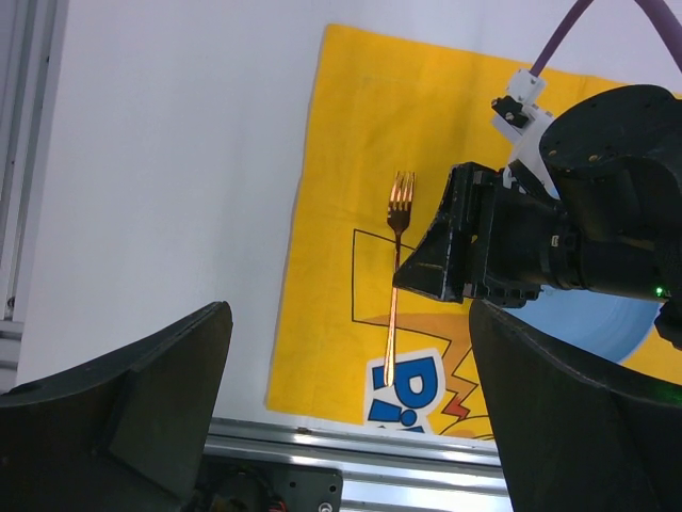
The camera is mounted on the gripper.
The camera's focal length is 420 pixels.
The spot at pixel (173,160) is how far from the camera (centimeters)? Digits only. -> 40.2
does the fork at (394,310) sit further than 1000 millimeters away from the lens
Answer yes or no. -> no
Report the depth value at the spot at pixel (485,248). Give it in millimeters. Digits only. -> 285
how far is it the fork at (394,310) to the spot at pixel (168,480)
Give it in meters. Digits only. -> 0.332
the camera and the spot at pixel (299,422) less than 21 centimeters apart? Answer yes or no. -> no
